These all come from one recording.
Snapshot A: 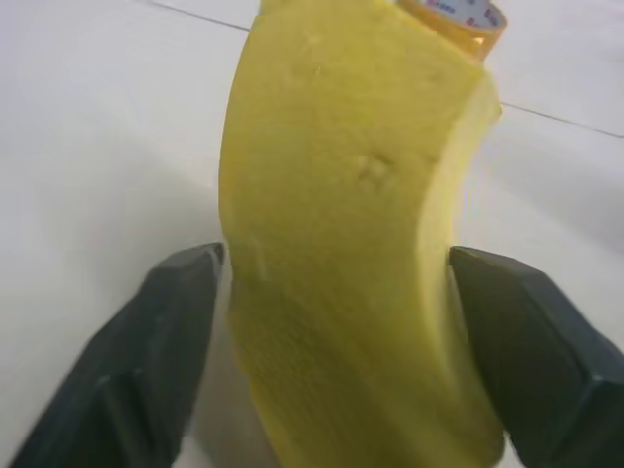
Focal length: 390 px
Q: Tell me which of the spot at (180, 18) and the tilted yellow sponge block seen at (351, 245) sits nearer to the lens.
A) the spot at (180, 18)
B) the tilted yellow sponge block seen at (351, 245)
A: B
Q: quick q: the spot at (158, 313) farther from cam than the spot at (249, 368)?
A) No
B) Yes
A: A
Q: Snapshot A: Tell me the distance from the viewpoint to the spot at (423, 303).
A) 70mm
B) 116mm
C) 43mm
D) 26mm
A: A
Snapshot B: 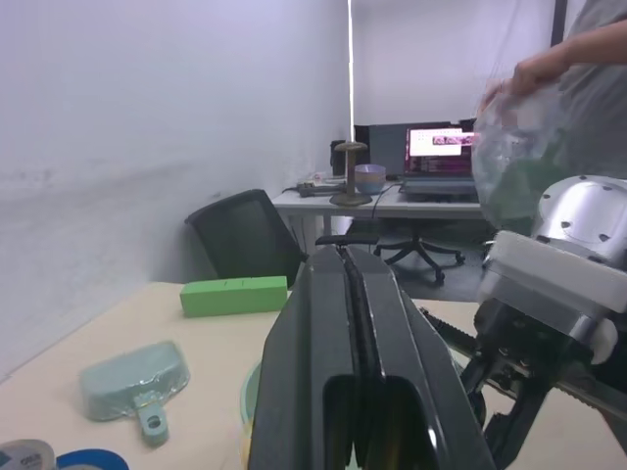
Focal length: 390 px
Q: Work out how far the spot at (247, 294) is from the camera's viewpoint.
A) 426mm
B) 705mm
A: B
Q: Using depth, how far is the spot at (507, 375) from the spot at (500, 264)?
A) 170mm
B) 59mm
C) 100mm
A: B
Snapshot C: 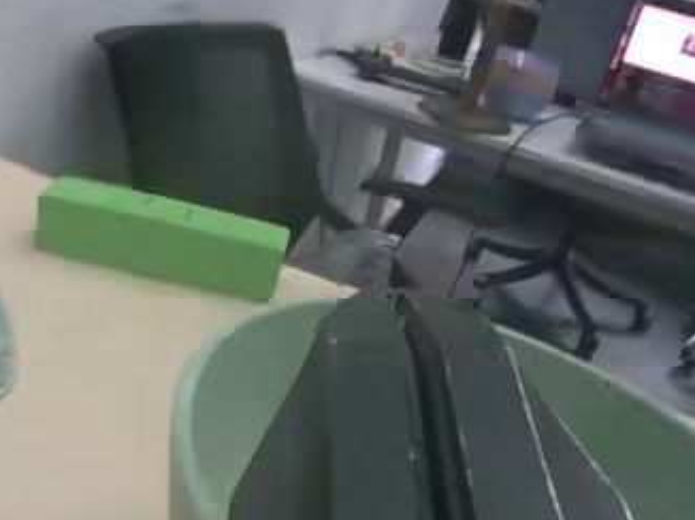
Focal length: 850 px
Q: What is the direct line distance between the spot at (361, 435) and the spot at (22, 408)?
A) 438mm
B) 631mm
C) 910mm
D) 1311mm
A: A
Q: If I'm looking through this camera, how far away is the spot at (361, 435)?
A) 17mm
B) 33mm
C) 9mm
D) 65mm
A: D
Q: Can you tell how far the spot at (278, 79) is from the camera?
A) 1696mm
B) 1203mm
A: B
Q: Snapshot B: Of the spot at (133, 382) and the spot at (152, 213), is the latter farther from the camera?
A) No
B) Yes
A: B
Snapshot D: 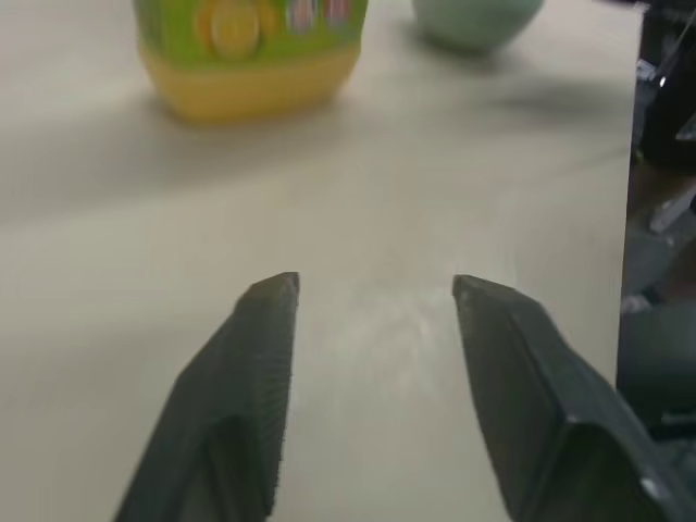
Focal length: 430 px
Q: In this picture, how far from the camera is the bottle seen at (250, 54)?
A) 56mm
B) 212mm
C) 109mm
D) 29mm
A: B
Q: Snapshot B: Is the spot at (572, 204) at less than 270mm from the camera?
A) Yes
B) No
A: A
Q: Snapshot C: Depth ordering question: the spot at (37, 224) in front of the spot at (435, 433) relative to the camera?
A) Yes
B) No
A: B
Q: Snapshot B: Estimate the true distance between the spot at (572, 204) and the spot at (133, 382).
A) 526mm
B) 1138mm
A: A
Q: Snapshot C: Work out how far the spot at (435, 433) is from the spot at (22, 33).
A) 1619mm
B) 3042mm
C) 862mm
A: C
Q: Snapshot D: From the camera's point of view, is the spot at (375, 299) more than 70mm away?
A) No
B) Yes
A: B
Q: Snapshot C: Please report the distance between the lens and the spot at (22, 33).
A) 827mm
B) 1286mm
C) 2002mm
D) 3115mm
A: A
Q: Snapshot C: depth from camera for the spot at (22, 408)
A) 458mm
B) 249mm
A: A
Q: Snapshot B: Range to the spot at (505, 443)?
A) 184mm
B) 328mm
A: A
